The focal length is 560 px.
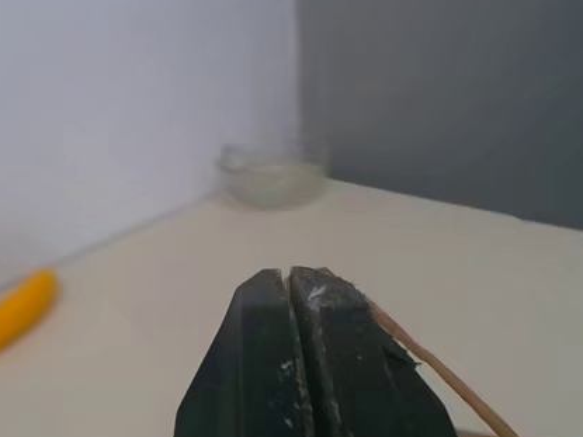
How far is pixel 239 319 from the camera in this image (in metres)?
0.076

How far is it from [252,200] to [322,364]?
783 millimetres

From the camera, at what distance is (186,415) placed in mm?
66

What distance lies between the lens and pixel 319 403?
6.4 centimetres

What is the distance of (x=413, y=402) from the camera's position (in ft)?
0.211

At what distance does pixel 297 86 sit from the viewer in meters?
1.052

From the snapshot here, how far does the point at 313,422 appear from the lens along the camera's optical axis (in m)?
0.063

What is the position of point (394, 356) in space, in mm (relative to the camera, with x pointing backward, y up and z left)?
(-70, -17, -13)

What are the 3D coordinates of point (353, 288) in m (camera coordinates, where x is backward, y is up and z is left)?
(-0.082, -0.010, -0.009)

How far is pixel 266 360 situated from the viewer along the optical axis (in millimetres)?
69

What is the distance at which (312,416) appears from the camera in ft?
0.209

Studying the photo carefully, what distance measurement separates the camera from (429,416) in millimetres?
63

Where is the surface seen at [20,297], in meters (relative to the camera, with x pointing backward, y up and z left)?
(-0.572, -0.083, 0.286)
